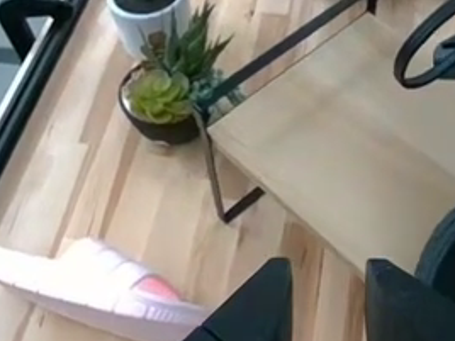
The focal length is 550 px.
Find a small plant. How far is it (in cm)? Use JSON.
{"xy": [160, 102], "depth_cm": 56.1}
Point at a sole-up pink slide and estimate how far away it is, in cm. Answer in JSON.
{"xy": [89, 285], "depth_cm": 43.3}
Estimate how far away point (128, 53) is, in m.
0.70
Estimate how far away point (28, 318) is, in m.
0.53
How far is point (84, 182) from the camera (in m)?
0.60
